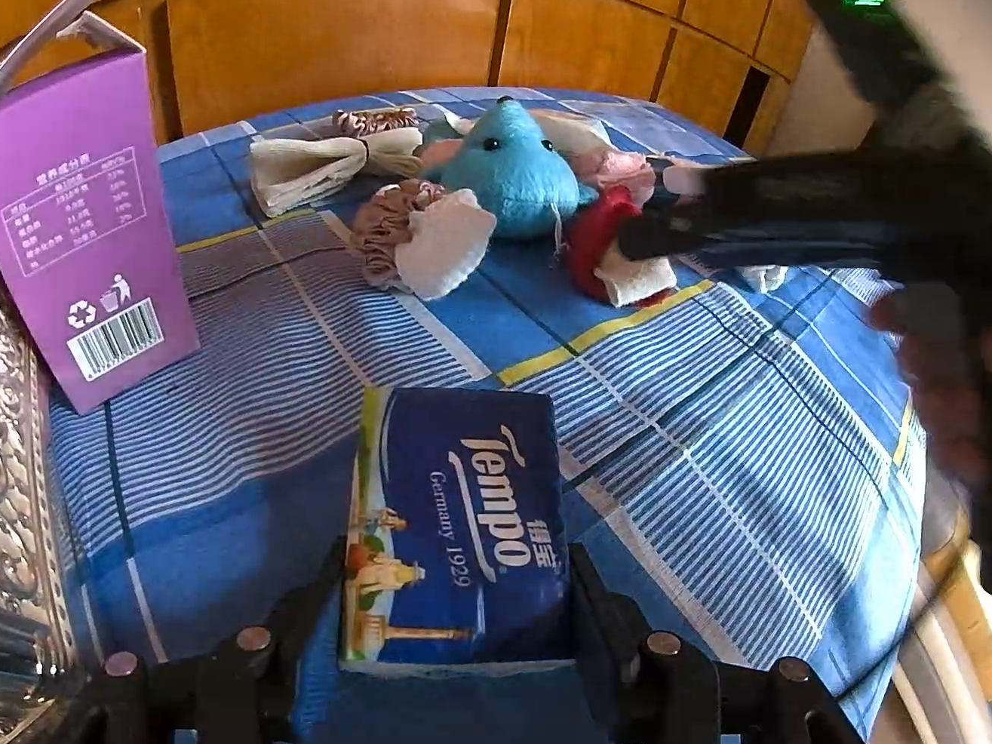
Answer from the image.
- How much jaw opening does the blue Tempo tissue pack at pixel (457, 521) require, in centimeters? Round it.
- 5 centimeters
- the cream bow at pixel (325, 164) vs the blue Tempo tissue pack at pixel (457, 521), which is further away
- The cream bow
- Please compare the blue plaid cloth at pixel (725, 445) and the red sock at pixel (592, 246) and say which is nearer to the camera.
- The blue plaid cloth
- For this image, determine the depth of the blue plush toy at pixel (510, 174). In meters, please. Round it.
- 0.19 meters
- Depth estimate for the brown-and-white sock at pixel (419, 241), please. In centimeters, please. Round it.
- 16 centimeters
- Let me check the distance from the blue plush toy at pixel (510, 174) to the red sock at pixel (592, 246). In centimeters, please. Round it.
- 5 centimeters
